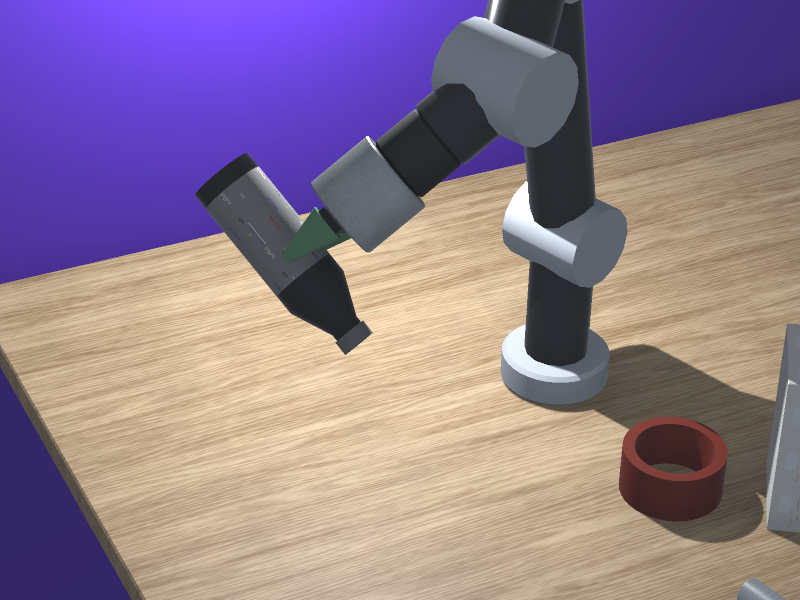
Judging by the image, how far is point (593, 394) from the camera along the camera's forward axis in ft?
7.242

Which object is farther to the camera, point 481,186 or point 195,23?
point 481,186

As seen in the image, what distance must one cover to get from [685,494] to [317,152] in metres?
0.650

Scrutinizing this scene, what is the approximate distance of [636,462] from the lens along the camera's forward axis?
6.725 ft

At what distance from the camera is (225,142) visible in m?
2.395

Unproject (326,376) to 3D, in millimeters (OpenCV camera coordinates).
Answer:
(-75, 78, 2234)

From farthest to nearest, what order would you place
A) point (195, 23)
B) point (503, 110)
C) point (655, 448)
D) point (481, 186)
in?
1. point (481, 186)
2. point (195, 23)
3. point (655, 448)
4. point (503, 110)

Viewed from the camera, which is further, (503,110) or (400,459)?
(400,459)

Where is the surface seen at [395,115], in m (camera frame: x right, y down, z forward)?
(-0.005, -0.208, 2.478)

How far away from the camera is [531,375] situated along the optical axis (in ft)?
7.176

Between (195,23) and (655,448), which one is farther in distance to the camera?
(195,23)

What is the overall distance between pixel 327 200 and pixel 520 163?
0.818 m

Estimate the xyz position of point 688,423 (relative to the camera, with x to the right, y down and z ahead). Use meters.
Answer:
(0.275, 0.118, 2.101)

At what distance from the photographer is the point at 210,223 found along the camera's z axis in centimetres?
244.3

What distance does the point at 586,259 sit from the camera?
2.110m

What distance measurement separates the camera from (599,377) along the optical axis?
86.71 inches

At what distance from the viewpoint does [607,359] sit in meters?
2.214

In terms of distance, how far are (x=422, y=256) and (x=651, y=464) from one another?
0.425 metres

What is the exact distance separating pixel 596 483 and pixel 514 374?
16.1 centimetres

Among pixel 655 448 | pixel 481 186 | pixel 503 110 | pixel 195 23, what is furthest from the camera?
pixel 481 186

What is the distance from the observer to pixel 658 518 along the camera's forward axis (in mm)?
2056

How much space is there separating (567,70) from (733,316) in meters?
0.612

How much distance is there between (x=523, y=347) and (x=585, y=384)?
77 mm
